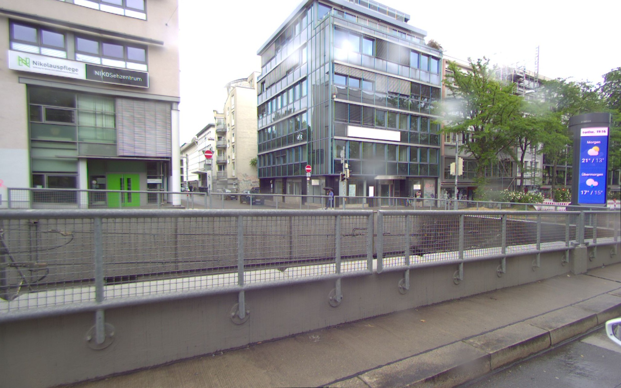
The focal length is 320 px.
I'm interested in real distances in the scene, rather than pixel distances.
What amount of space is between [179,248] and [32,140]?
14127 mm

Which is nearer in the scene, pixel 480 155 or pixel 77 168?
pixel 77 168

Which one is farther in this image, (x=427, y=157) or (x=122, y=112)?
(x=427, y=157)

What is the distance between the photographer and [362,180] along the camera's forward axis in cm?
3053

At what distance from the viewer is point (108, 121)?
1934 cm

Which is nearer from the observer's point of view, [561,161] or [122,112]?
[122,112]

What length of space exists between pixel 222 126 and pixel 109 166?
39126 millimetres

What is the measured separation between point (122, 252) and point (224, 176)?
167 ft

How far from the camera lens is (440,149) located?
115ft

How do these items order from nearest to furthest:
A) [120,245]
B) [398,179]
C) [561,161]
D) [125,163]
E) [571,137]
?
[120,245] → [571,137] → [125,163] → [398,179] → [561,161]

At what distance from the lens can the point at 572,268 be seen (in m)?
5.88

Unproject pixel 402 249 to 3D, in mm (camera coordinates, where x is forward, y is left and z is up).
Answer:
(14975, -4229, -2404)

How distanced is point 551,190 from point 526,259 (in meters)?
45.3

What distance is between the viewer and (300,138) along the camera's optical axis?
3156 cm

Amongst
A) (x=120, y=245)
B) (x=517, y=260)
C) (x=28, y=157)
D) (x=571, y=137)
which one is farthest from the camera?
(x=28, y=157)

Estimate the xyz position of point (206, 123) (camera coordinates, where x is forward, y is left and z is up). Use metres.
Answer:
(71.94, 24.02, 15.82)

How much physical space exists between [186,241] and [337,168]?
62.9 feet

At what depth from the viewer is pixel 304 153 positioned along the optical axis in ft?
86.3

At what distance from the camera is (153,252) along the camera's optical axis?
961 cm

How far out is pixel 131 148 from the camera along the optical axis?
19.8 meters

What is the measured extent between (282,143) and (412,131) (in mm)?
13966

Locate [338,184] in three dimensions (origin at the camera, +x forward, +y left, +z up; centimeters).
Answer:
(2877, -234, 102)

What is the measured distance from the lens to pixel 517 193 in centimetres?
3319
